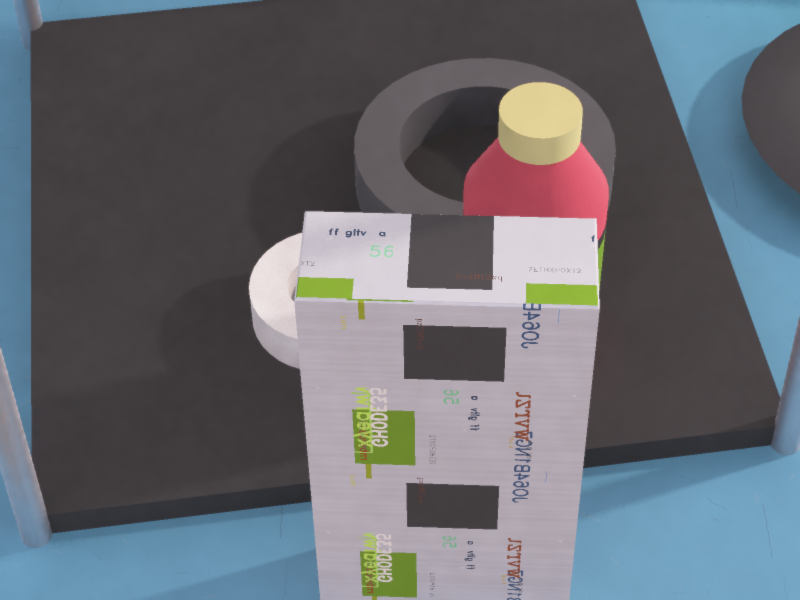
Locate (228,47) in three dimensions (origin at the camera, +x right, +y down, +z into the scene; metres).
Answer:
(-0.084, -0.123, 0.868)

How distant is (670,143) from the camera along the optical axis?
0.818 meters

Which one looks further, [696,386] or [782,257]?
[782,257]

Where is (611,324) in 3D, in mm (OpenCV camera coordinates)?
(89, 10, 745)

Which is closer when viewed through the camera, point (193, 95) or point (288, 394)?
point (288, 394)

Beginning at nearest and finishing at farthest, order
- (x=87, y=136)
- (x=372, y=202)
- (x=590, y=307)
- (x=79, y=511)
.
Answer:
1. (x=590, y=307)
2. (x=79, y=511)
3. (x=372, y=202)
4. (x=87, y=136)

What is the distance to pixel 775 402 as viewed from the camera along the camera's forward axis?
2.349ft

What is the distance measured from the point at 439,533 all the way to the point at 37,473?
178 millimetres

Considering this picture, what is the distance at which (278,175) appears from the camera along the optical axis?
31.79 inches

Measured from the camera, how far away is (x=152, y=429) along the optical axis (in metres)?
0.711

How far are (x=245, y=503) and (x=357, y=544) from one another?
0.089 metres

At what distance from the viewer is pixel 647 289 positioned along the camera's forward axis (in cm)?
75.8

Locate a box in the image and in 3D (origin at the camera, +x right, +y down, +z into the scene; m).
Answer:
(446, 401), at (0.015, 0.032, 0.559)

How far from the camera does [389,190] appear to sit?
76.6 centimetres

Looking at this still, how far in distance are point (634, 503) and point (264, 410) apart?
15.2 cm

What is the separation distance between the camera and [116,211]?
794mm

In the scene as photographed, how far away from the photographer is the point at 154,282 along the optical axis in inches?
30.10

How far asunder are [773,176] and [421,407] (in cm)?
32.0
